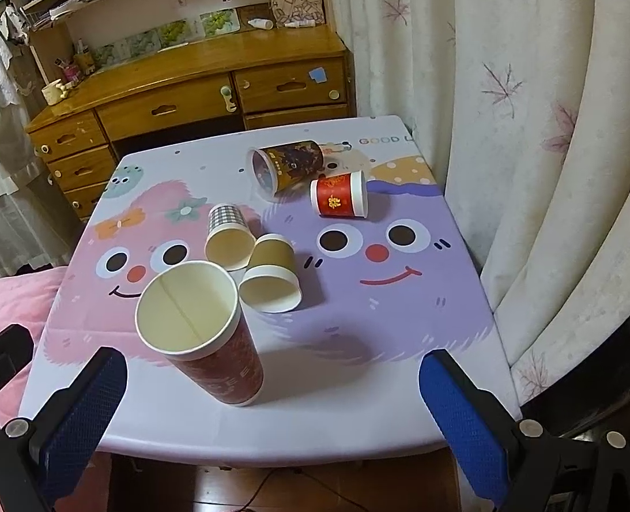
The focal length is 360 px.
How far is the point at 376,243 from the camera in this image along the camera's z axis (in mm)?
537

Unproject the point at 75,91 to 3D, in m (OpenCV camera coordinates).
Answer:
(-1.063, -0.762, 1.206)

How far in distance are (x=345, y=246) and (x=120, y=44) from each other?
1.65 metres

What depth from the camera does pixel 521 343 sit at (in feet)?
1.20

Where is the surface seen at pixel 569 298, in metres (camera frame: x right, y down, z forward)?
(0.248, 0.040, 0.276)

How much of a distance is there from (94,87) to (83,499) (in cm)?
150.6

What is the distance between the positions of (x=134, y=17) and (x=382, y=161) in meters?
1.49

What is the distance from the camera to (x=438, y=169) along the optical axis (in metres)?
0.66

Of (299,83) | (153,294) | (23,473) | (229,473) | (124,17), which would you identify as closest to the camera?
(23,473)

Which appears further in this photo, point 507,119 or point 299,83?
point 299,83

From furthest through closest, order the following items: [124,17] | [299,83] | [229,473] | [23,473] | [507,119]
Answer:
[124,17] → [299,83] → [229,473] → [507,119] → [23,473]

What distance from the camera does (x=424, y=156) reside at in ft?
2.24

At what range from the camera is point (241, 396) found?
0.36 m

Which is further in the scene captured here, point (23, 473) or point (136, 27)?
point (136, 27)

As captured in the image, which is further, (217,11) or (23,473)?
(217,11)

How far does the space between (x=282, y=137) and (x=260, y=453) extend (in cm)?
64.9

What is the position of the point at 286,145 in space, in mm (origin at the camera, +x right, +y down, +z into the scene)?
(-47, -196, 607)

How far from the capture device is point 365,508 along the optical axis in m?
0.84

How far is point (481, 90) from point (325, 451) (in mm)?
464

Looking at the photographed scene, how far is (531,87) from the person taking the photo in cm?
27.7

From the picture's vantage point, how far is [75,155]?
45.53 inches

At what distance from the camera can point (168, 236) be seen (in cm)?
59.1
